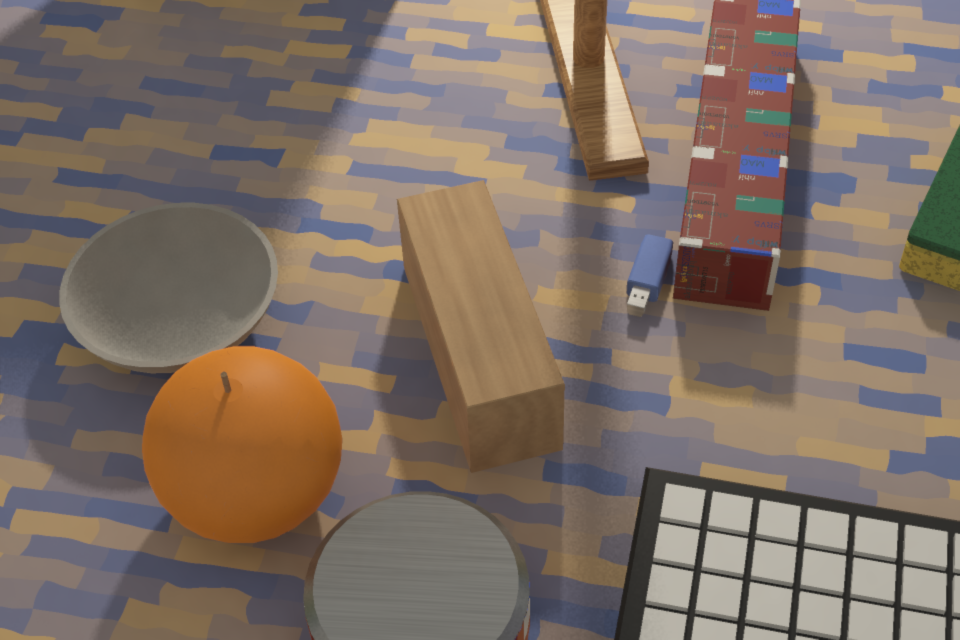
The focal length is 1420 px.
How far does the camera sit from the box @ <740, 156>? about 26.2 inches
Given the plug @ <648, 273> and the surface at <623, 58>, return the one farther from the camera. the surface at <623, 58>
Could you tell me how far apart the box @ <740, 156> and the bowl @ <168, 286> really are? about 10.8 inches
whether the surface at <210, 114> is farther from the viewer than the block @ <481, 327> yes
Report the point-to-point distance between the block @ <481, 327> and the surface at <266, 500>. about 4.6 inches
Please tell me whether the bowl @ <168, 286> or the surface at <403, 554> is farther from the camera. the bowl @ <168, 286>
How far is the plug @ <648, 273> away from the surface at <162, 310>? about 8.9 inches
